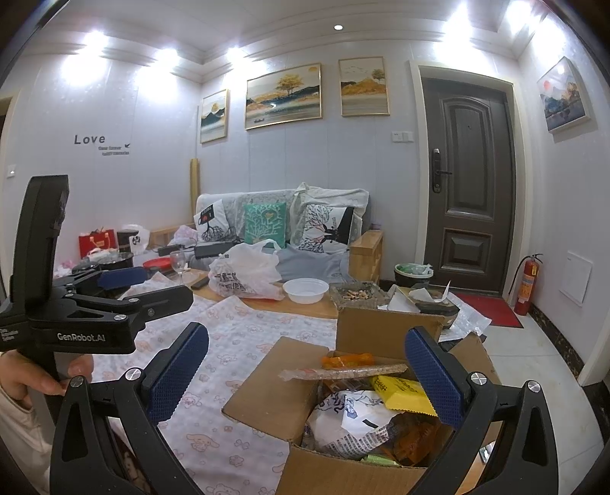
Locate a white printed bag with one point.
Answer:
(351,419)

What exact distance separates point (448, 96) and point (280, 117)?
5.248 feet

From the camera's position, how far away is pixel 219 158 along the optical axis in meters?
2.229

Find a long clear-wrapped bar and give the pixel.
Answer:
(343, 371)

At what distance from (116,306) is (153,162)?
8.063ft

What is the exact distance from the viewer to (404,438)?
169 millimetres

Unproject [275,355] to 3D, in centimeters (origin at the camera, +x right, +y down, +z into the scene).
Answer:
(-3.5, 12.0, 27.6)

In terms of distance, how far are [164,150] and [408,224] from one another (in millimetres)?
2449

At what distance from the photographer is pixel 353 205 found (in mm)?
1696

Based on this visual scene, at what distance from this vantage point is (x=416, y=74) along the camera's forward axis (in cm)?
130.9

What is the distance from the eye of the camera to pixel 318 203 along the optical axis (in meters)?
1.794

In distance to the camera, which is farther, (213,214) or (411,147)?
(213,214)

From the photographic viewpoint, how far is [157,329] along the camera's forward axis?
1.637 ft

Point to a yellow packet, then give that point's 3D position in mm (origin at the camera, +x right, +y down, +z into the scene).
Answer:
[403, 392], at (88, 117, 169)

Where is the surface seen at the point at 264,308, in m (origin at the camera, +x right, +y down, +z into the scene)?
(-0.113, 0.140, 0.657)

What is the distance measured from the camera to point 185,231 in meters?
2.018

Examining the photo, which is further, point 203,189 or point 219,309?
point 203,189

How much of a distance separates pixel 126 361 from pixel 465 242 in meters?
2.319

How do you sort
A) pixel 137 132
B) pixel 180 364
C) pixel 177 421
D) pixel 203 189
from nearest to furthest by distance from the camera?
pixel 180 364
pixel 177 421
pixel 137 132
pixel 203 189

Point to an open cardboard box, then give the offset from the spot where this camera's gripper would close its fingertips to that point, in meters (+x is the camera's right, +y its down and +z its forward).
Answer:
(275, 399), offset (-0.030, 0.106, 0.078)

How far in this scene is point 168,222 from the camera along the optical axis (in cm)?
215.7
